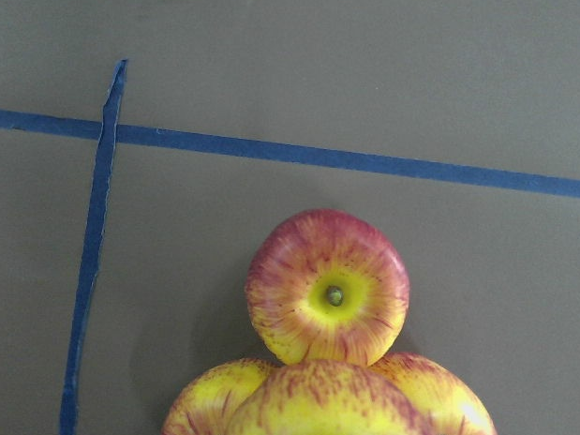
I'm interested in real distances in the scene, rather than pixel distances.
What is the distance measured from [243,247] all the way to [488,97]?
0.514 ft

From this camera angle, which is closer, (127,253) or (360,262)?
(360,262)

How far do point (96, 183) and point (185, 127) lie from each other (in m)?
0.055

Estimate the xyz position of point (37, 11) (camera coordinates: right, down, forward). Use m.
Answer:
(-0.136, -0.111, 0.234)

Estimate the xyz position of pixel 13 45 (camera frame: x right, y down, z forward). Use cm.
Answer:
(-14.8, -9.2, 23.2)

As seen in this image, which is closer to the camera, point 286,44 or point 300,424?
point 300,424

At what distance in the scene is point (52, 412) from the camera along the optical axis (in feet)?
0.735

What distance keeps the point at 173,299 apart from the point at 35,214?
86 millimetres

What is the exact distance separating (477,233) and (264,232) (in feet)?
0.374

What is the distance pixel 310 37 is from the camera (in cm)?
23.6

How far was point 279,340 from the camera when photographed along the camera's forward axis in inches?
6.98

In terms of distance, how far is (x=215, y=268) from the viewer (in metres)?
0.229

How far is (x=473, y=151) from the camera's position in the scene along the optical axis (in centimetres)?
23.5

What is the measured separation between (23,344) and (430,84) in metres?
0.255

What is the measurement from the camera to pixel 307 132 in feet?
0.765

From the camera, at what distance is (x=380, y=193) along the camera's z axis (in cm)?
23.3

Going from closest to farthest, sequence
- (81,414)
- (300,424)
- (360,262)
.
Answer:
(300,424) → (360,262) → (81,414)

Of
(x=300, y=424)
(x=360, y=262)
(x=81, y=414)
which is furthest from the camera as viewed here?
(x=81, y=414)

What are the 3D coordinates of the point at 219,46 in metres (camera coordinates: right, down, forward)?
(-0.038, -0.092, 0.235)

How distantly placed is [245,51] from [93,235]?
0.127 meters

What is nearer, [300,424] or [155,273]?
[300,424]

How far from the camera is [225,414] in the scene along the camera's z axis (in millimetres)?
178

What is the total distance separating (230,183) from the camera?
23.1cm
